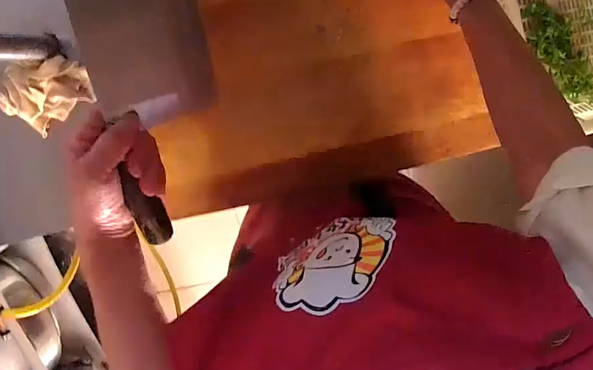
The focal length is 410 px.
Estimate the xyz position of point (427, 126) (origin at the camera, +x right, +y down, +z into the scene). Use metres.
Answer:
(0.158, -0.068, 0.474)

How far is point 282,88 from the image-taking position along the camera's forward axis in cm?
47.3

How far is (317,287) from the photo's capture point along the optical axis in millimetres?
264

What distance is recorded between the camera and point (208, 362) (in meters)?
0.246

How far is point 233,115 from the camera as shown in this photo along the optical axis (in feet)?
1.579

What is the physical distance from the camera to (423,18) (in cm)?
44.5

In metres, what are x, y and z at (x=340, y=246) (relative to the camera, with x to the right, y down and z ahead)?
(0.031, 0.043, 0.290)

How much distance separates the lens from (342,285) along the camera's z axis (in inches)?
10.10

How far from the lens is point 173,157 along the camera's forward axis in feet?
1.612

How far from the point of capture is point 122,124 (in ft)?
0.987

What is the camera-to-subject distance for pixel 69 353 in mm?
948
